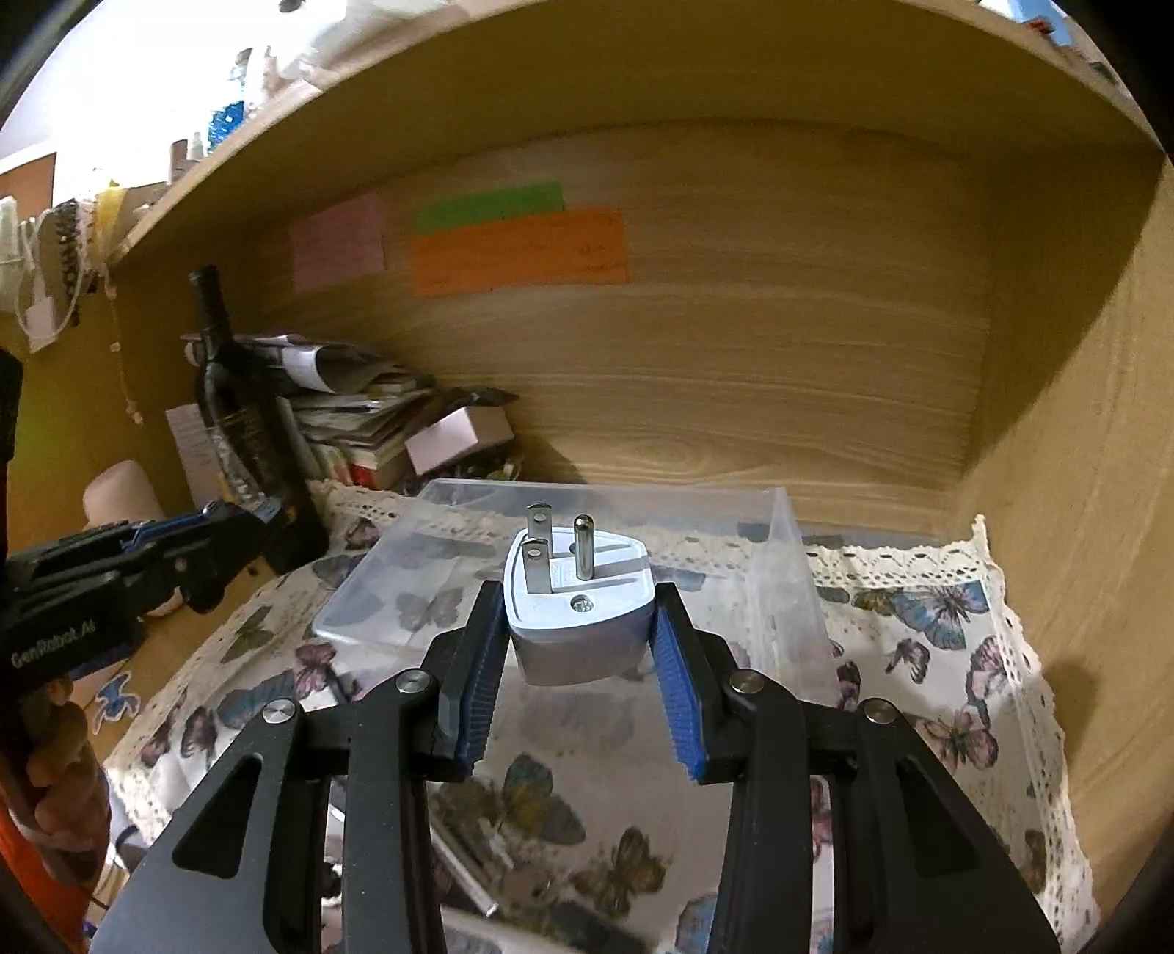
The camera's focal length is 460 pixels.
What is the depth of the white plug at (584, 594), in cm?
11.1
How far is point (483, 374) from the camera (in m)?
0.411
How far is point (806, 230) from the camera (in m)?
0.263
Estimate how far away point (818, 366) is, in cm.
31.2
